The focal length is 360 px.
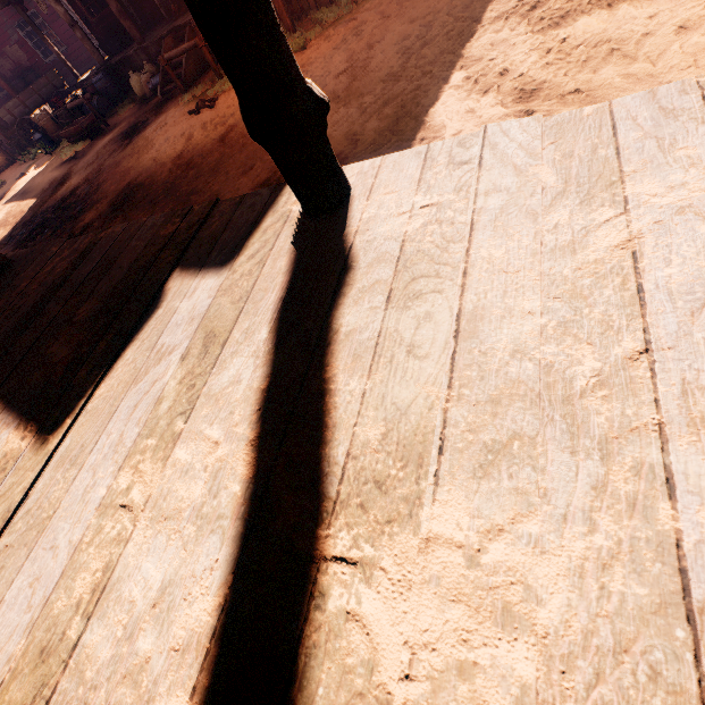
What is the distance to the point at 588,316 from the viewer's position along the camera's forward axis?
3.41 ft

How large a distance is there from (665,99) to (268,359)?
1.80 metres

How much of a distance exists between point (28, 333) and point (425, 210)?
9.18 feet

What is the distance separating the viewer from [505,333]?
1.10 meters

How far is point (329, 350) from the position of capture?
134 cm

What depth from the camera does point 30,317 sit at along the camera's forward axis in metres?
2.69

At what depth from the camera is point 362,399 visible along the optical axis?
1167 mm

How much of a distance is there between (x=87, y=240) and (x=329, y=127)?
3266 mm

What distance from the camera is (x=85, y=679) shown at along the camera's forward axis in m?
1.02

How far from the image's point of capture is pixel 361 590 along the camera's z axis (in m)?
0.88

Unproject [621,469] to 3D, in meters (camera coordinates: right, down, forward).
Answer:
(0.60, 0.26, 0.82)

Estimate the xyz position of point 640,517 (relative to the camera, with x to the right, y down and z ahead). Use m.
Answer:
(0.60, 0.34, 0.77)

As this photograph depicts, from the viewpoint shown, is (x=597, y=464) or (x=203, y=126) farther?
(x=203, y=126)

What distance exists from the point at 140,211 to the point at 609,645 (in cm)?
724

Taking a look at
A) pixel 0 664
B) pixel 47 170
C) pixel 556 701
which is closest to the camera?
pixel 556 701

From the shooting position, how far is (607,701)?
651mm

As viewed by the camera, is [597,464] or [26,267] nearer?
[597,464]

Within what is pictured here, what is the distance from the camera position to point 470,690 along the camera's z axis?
72cm

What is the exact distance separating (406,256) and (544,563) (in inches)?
42.6

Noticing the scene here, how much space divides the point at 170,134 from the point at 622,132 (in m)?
9.17

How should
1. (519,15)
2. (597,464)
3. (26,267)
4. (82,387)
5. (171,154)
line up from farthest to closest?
1. (171,154)
2. (519,15)
3. (26,267)
4. (82,387)
5. (597,464)

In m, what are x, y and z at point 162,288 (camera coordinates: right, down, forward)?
(-1.12, -0.38, 2.14)

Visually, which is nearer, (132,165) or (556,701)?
(556,701)
